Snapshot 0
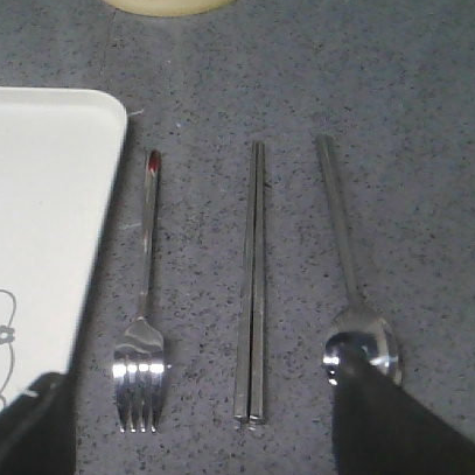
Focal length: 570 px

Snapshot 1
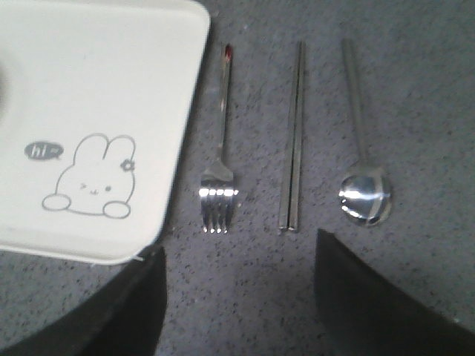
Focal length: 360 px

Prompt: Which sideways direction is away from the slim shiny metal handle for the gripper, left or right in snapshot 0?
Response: right

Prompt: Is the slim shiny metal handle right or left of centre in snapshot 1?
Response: right

